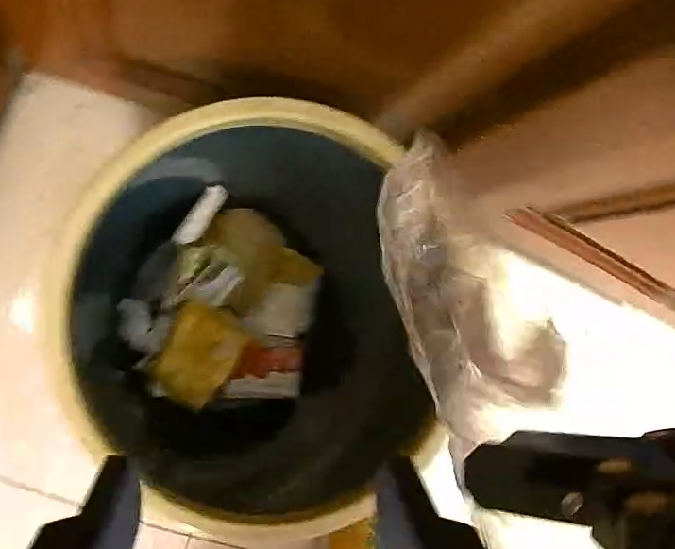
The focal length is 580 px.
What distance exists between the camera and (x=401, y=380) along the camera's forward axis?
15.07 inches

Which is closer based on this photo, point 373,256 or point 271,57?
point 271,57

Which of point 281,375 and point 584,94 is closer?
point 584,94

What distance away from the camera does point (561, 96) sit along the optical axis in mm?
243

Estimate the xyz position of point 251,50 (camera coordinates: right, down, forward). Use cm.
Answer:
(-4.7, -13.3, 32.4)

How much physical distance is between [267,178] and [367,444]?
0.638ft

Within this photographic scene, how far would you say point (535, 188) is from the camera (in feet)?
1.213

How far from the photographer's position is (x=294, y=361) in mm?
507

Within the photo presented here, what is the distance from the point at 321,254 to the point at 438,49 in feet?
0.828

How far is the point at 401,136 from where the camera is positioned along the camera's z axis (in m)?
0.376

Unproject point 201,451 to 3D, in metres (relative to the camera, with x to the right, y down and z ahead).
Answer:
(-0.100, 0.132, 0.413)

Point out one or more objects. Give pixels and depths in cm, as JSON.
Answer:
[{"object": "round bin", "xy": [102, 214], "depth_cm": 29.5}]

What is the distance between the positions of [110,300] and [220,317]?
93mm

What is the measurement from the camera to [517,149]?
12.25 inches

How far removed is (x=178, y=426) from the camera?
1.461 feet

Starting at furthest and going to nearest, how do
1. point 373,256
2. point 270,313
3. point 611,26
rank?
point 270,313, point 373,256, point 611,26

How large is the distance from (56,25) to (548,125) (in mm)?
321

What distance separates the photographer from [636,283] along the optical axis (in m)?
0.522
